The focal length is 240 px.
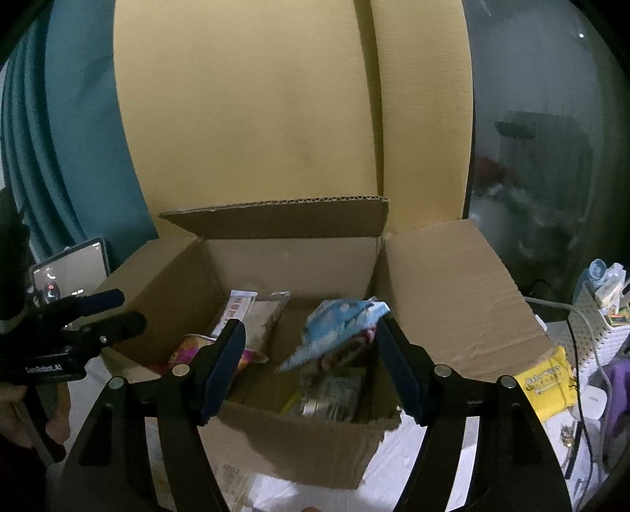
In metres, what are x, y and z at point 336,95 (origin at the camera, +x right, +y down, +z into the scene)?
(0.026, -0.174, 0.217)

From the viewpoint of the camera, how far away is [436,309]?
0.550 feet

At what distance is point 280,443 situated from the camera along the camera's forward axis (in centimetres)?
12.4

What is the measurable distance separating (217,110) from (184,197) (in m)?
0.134

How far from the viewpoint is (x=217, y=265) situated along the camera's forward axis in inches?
14.66

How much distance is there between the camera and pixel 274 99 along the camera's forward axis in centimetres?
22.2

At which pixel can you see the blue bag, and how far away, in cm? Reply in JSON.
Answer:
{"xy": [339, 327], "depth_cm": 24.3}

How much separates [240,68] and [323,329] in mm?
302

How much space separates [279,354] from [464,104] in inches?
14.04

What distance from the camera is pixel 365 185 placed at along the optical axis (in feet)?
0.904

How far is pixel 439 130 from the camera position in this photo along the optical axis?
18.5cm

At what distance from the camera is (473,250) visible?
203mm

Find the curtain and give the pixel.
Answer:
(71, 138)

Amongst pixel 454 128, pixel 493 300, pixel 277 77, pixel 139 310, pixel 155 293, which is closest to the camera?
pixel 493 300

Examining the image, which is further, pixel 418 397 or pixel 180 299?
pixel 180 299

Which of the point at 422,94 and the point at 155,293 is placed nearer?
the point at 422,94

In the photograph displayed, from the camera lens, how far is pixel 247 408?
0.413 ft

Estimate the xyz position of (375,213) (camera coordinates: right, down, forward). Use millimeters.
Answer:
(62, -43, 227)

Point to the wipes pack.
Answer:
(547, 382)
